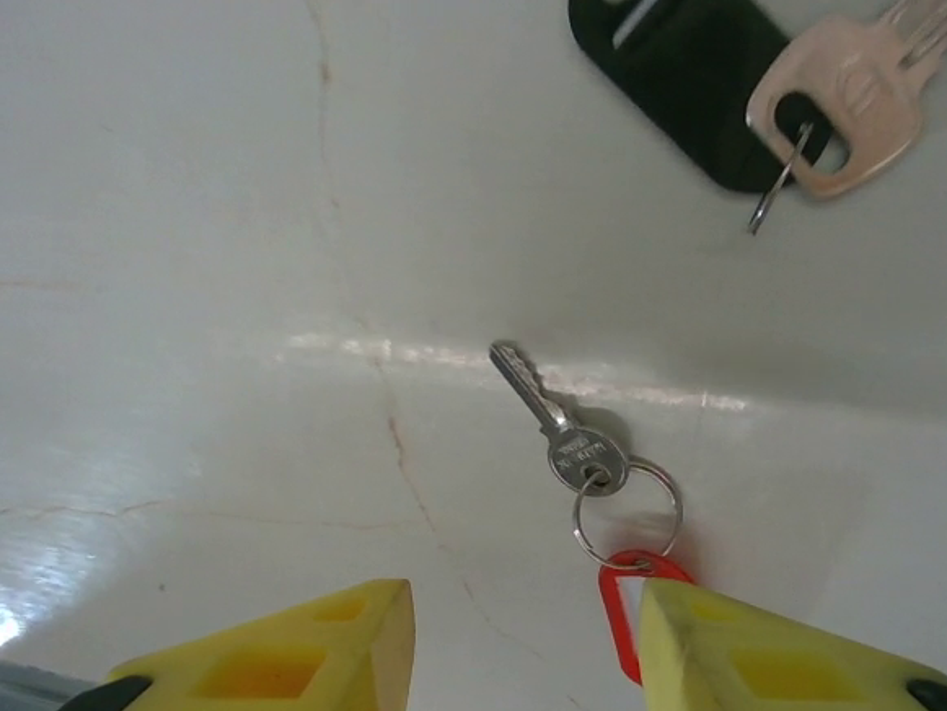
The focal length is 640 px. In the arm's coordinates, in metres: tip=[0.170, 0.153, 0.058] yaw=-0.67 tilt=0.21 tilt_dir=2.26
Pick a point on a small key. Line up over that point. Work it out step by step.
Small key: at (563, 439)
Spot straight below the gripper: (571, 454)
Gap right in the picture ≈ -0.002 m
Gap up in the picture ≈ 0.002 m
Picture right, in the arm's axes = (cos(yaw), sin(yaw)) = (cos(-0.67), sin(-0.67)) = (0.784, -0.621)
Picture up, in the arm's axes = (-sin(yaw), cos(yaw)) = (0.621, 0.784)
Move = gap right × picture right + gap up × picture up = -0.002 × (0.784, -0.621) + 0.002 × (0.621, 0.784) = (0.000, 0.003) m
Goal = tip + move = (0.170, 0.153) + (0.000, 0.003) = (0.170, 0.156) m
Distance to move = √(0.000² + 0.003²) = 0.003 m
Already lined up (within 0.02 m)? 0.003 < 0.02, so yes
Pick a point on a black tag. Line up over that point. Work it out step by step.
Black tag: at (677, 64)
Spot straight below the gripper: (571, 454)
Gap right in the picture ≈ 0.014 m
Gap up in the picture ≈ 0.074 m
Picture right, in the arm's axes = (cos(yaw), sin(yaw)) = (cos(-0.67), sin(-0.67)) = (0.784, -0.621)
Picture up, in the arm's axes = (-sin(yaw), cos(yaw)) = (0.621, 0.784)
Move = gap right × picture right + gap up × picture up = 0.014 × (0.784, -0.621) + 0.074 × (0.621, 0.784) = (0.057, 0.049) m
Goal = tip + move = (0.170, 0.153) + (0.057, 0.049) = (0.227, 0.202) m
Distance to move = √(0.057² + 0.049²) = 0.075 m
Already lined up (within 0.02 m)? 0.075 ≥ 0.02, so no
